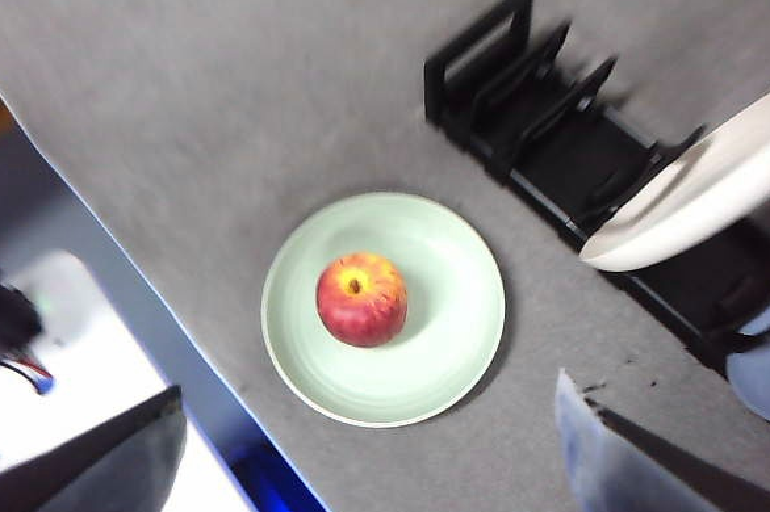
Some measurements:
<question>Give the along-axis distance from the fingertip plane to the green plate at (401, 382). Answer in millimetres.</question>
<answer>303 mm.</answer>
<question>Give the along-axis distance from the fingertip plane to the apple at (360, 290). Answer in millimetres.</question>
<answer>298 mm.</answer>
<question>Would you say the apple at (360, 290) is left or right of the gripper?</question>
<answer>Left.</answer>
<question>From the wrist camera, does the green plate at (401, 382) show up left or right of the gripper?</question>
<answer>Right.</answer>
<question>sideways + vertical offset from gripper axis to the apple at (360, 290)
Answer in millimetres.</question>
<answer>11 mm to the left, 90 mm down.</answer>
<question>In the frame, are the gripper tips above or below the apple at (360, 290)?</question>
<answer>Below.</answer>
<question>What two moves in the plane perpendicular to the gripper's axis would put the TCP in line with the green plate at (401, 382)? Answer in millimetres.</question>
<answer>22 mm to the right, 172 mm down.</answer>
